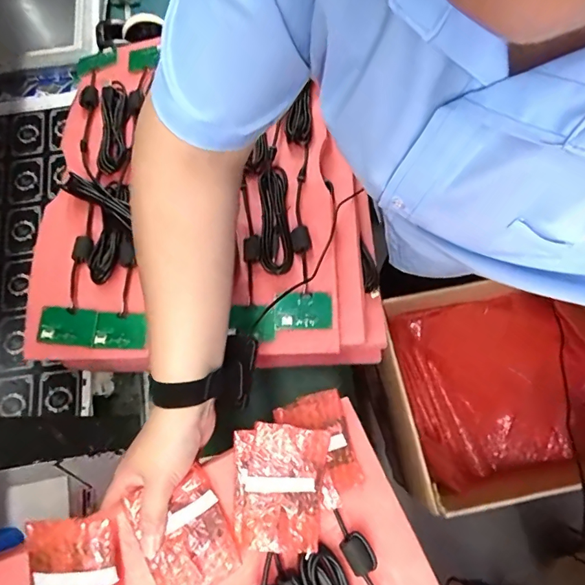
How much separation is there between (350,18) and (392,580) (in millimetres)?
450

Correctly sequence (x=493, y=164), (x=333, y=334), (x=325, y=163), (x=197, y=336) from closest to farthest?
(x=493, y=164) < (x=197, y=336) < (x=333, y=334) < (x=325, y=163)

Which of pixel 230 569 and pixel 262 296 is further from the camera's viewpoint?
pixel 262 296

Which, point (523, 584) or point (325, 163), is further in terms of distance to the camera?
point (523, 584)

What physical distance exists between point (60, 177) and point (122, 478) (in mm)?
562

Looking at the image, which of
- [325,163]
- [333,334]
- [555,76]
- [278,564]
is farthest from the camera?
[325,163]

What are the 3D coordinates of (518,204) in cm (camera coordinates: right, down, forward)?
(12.6, -4.9, 24.0)

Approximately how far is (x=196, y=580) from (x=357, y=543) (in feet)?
0.470

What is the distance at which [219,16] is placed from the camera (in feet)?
0.823

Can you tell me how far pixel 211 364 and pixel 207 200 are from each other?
0.141 metres

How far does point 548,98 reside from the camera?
0.593 ft

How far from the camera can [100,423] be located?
0.526m

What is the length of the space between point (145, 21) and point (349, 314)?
0.611 metres

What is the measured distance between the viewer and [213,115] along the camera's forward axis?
0.968 feet

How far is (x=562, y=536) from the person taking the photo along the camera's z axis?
3.541 ft

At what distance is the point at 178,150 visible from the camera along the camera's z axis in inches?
12.91

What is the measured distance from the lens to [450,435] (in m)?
0.691

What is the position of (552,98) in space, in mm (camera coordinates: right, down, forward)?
(108, -81, 179)

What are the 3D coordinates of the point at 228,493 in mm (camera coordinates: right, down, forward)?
(-59, 185, 395)

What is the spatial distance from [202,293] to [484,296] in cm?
57.9

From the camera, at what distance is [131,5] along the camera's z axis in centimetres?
87.1

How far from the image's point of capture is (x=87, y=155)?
0.611m
